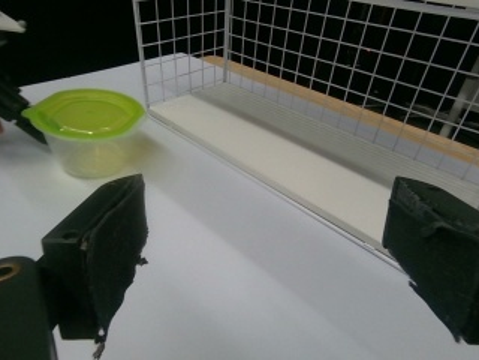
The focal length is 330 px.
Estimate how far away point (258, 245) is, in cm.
28.4
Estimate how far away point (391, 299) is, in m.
0.247
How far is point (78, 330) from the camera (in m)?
0.069
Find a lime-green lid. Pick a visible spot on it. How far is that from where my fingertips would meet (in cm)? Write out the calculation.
Where the fingertips would meet: at (258, 198), depth ≈ 11.2 cm
Lime-green lid: at (80, 114), depth ≈ 34.9 cm
Forward = object depth - fingertip depth = 34.9 - 11.2 = 23.7 cm
Right of the fingertips ≈ -17.3 cm
Down from the fingertips ≈ -7.6 cm
Straight-line distance = sqrt(forward^2 + right^2 + down^2) = sqrt(23.7^2 + (-17.3)^2 + (-7.6)^2) = 30.3 cm
